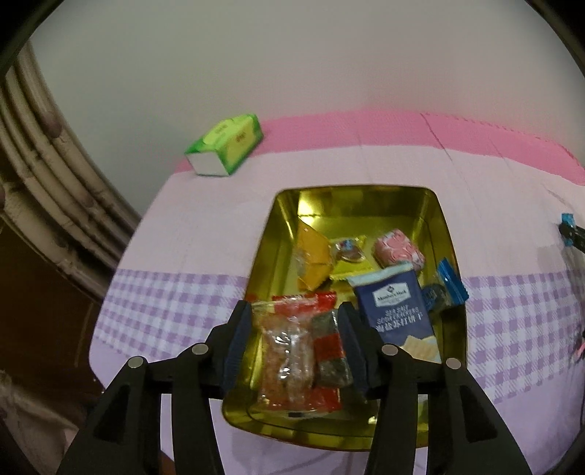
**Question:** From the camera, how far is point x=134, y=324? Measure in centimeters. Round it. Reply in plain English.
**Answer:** Seen from the camera, point x=134, y=324 lies at a depth of 25 cm.

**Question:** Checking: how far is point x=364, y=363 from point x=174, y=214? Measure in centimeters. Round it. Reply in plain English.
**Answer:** The segment joining point x=364, y=363 and point x=174, y=214 has a length of 39 cm.

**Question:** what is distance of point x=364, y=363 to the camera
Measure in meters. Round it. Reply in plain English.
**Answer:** Point x=364, y=363 sits 0.07 m from the camera.

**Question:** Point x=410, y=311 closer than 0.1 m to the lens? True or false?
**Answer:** false

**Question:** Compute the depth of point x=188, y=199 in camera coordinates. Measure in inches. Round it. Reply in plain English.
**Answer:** The range from the camera to point x=188, y=199 is 15 in.

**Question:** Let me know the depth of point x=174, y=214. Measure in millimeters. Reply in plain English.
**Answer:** Along the camera's viewing axis, point x=174, y=214 is 361 mm out.

